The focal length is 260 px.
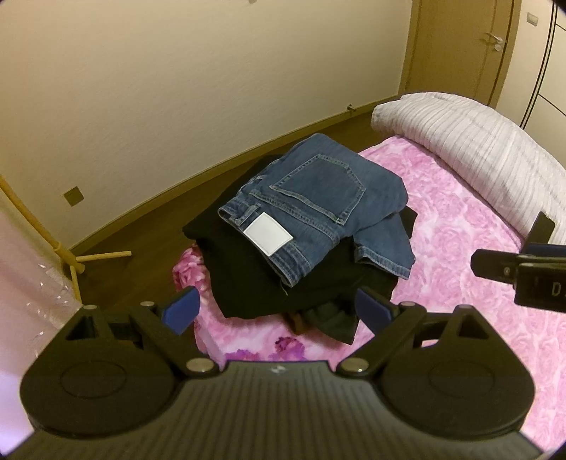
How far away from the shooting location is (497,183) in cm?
56.6

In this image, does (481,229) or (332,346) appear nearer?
(332,346)

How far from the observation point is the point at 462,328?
7.9 cm

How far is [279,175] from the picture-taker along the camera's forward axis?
1.156ft

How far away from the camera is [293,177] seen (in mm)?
344

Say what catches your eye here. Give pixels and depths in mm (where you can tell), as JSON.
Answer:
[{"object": "blue jeans", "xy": [318, 209]}, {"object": "pink rose sheet", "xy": [460, 255], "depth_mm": 492}, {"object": "white striped quilt", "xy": [471, 156], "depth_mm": 609}]

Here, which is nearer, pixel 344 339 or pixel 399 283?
pixel 344 339

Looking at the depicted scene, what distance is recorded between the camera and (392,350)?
6.9 cm

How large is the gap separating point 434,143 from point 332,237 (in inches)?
23.56

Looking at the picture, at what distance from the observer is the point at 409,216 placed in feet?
1.760

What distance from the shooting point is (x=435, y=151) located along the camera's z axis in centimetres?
68.4

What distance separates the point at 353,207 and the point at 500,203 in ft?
1.925

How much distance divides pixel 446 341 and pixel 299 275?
26.3 cm

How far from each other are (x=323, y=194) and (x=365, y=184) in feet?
0.206

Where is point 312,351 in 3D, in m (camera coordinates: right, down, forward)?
(0.044, 0.173, 0.374)

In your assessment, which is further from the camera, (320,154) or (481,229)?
(481,229)

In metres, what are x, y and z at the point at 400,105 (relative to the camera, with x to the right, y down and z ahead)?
(0.386, -0.432, 0.746)

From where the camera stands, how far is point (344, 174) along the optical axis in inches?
13.32
